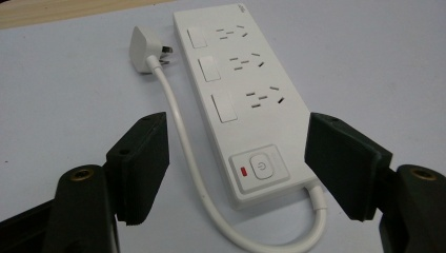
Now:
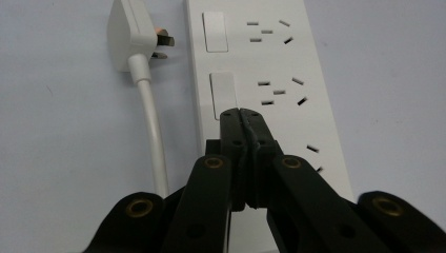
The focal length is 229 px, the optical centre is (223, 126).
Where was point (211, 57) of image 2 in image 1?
[197, 50]
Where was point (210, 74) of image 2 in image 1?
[199, 59]
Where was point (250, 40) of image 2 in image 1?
[220, 38]
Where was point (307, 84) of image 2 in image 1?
[262, 55]
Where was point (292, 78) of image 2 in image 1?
[252, 53]
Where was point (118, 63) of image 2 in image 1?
[139, 66]
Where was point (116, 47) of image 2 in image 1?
[137, 57]
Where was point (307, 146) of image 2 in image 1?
[270, 87]
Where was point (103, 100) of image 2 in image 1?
[132, 92]
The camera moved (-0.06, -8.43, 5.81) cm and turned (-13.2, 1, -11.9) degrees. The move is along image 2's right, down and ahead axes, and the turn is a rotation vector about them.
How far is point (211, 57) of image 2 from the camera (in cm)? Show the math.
In image 1: (197, 50)
Lens distortion: small
Corrected for the turn = (197, 50) rotated by (13.2, -1, 11.9) degrees = (214, -19)
Disparity in y = -19 - 57 = -76 px
Pixels from centre = -19 - 126 = -145 px
Depth = (focal length * move down - pixels from centre * move ahead) / disparity = (229 * (-8.43) - (-145) * 5.81) / (-76) = (-1930.47 - (-842.45)) / (-76) = -1088.02 / (-76) = 14.3 cm
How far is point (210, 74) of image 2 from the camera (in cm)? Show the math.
In image 1: (199, 59)
Lens distortion: small
Corrected for the turn = (199, 59) rotated by (13.2, -1, 11.9) degrees = (214, -8)
Disparity in y = -8 - 74 = -82 px
Pixels from centre = -8 - 126 = -134 px
Depth = (focal length * move down - pixels from centre * move ahead) / disparity = (229 * (-8.43) - (-134) * 5.81) / (-82) = (-1930.47 - (-778.54)) / (-82) = -1151.93 / (-82) = 14.0 cm
